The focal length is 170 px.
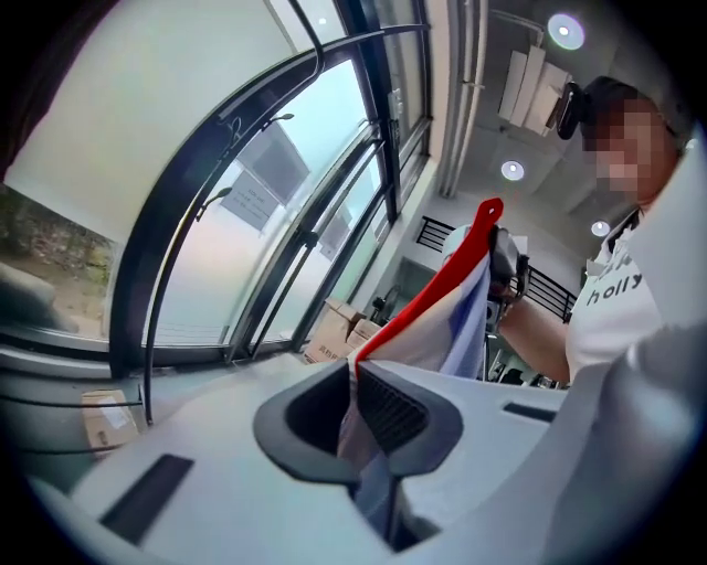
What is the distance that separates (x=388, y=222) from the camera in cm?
290.8

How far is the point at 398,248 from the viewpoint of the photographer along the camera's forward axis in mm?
2925

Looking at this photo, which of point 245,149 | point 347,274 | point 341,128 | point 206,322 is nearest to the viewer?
point 245,149

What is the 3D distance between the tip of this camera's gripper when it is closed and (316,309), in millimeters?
1785

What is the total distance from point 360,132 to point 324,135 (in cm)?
46.8

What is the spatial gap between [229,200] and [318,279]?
1162 mm

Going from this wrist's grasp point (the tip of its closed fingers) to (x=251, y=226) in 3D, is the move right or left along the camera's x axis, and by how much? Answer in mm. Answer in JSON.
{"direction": "left", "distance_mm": 578}

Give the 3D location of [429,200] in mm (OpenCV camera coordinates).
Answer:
(1956, -1976, 3783)

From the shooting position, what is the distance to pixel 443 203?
4.09 m

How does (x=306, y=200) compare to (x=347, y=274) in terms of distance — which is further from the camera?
(x=347, y=274)

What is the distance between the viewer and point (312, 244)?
122.4cm

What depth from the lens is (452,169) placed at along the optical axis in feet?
10.87

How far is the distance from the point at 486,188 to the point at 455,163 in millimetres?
1524

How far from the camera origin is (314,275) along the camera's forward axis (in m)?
1.63

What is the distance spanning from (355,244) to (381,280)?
3.579 feet

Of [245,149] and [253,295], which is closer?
[245,149]

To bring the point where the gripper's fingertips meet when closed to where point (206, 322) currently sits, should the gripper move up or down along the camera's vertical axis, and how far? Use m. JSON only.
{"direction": "down", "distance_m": 0.220}

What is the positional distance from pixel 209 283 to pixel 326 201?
978 millimetres

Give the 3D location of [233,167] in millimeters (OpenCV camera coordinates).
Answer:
(-556, -524, 600)

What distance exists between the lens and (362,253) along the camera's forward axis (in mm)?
2463

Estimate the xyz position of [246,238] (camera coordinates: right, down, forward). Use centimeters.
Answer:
(-60.2, -22.5, 85.3)

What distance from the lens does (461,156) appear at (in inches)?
113.42

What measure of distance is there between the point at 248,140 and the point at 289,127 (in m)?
0.64

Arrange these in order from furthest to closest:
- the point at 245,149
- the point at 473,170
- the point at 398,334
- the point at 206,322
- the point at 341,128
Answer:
the point at 473,170, the point at 341,128, the point at 206,322, the point at 245,149, the point at 398,334

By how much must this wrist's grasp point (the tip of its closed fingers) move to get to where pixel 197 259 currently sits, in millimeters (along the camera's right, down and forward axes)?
(-770, -143, 536)

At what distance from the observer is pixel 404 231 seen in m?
2.84

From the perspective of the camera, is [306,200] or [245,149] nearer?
[245,149]
